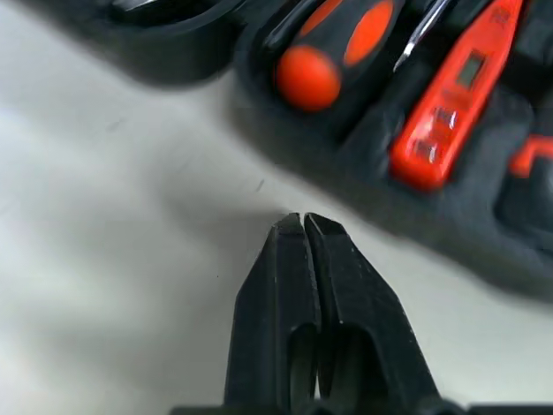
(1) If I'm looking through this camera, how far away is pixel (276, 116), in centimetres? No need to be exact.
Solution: 11 cm
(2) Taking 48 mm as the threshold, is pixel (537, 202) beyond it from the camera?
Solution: yes
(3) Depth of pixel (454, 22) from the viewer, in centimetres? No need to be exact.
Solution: 12 cm
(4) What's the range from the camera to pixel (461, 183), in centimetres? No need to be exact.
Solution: 10 cm
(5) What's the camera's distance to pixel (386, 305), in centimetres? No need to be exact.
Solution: 6 cm
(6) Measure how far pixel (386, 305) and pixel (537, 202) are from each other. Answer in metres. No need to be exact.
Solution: 0.06 m
